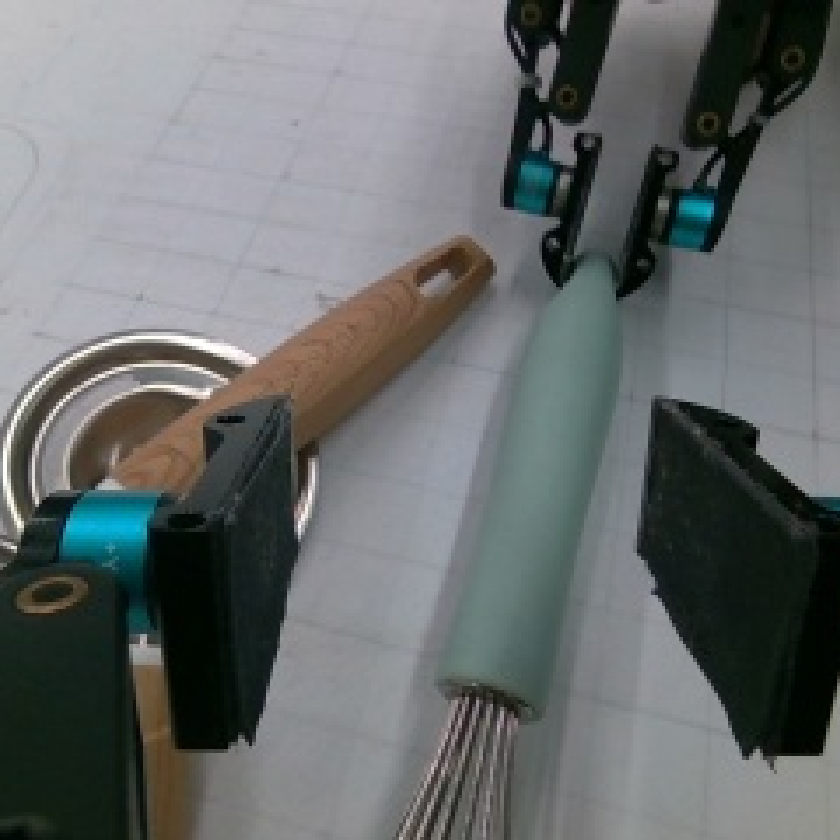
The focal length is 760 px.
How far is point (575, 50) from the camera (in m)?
0.185
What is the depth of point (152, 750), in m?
0.137
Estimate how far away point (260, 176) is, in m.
0.249
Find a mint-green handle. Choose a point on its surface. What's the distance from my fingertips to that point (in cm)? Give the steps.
Where the fingertips would meet: at (466, 461), depth ≈ 11.2 cm
Mint-green handle: at (512, 610), depth ≈ 14.6 cm
Ahead = object depth - fingertip depth = 14.6 - 11.2 = 3.4 cm
Right of the fingertips ≈ 1.2 cm
Down from the fingertips ≈ 3.1 cm
Straight-line distance = sqrt(ahead^2 + right^2 + down^2) = sqrt(3.4^2 + 1.2^2 + 3.1^2) = 4.8 cm
